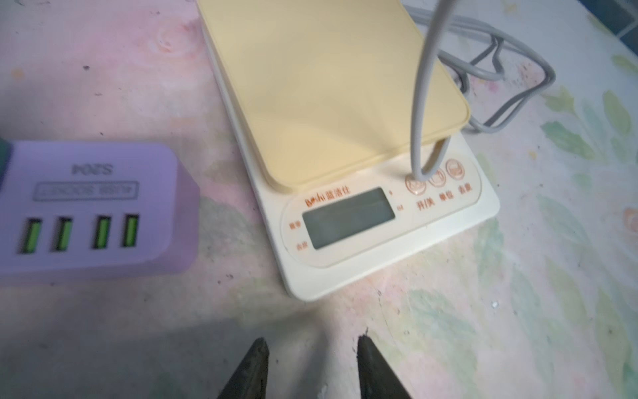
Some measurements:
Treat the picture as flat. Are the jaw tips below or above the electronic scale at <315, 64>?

below

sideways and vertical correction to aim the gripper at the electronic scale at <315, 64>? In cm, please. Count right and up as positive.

0.2, 10.1

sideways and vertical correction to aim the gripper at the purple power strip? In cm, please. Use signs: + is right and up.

-7.3, 5.7

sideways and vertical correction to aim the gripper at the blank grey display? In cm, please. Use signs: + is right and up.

2.0, 3.7

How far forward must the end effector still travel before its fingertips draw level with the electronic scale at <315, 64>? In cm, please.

7.7

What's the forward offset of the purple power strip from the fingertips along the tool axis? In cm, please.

1.9

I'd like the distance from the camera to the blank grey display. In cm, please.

11.0

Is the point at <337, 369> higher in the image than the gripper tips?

no

